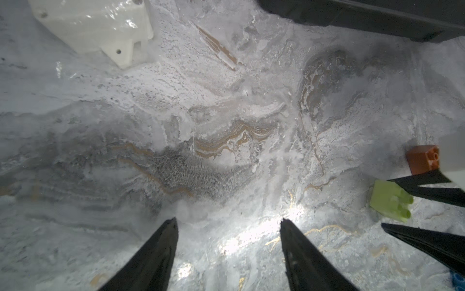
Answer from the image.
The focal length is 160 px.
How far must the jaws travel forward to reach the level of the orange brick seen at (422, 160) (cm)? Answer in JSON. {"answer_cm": 11.1}
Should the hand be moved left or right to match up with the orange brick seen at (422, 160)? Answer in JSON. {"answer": "right"}
